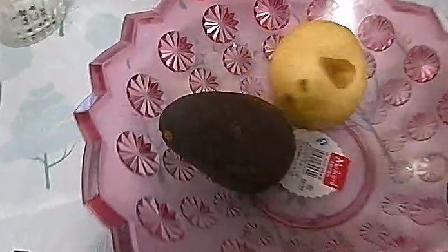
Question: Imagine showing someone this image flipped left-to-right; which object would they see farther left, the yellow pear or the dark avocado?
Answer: the yellow pear

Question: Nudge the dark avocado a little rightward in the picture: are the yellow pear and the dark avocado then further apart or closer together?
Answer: closer together

